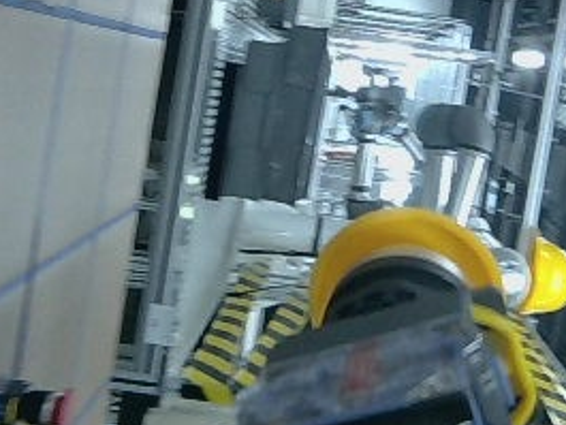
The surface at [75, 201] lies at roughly 104 centimetres from the camera.
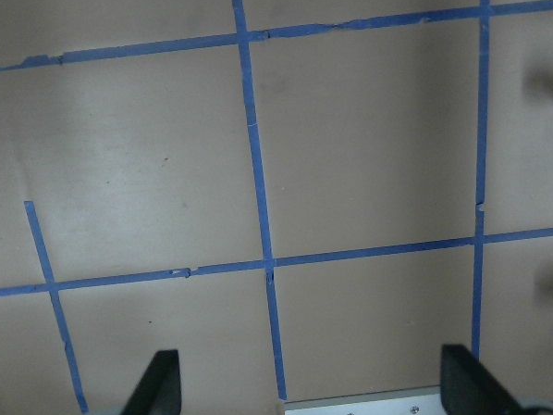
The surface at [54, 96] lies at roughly 42 centimetres from the camera.
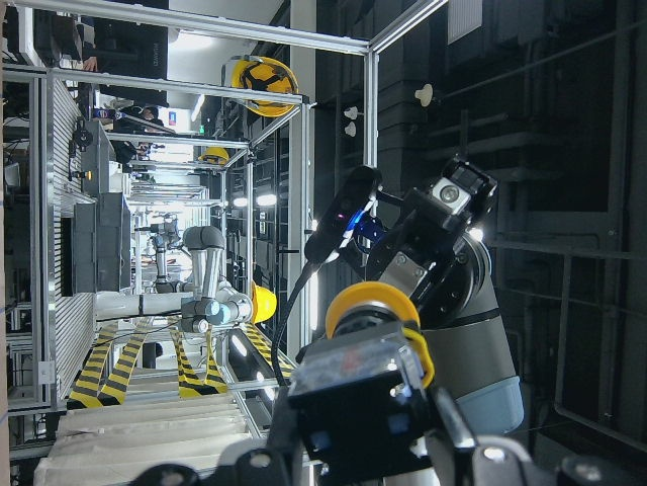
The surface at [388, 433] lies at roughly 13 centimetres from the camera.
